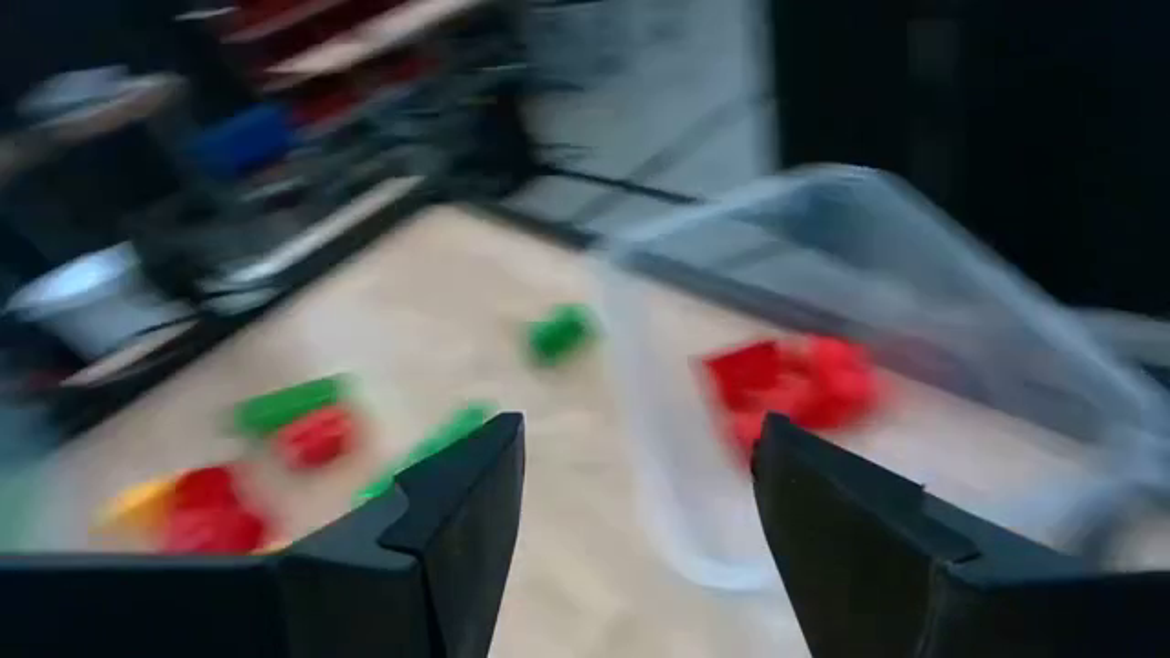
Prompt: Does the red two-stud block located at (315,439) measure less than 10 cm in width?
A: No
B: Yes
Response: B

Prompt: Could you work out how the green block located at (262,413) must move to reach the red two-stud block located at (315,439), in terms of the camera's left/right, up/down and forward/back?
A: 7.9 cm to the right, 1.5 cm down and 5.5 cm back
B: 7.9 cm to the left, 1.5 cm down and 5.5 cm back
Response: A

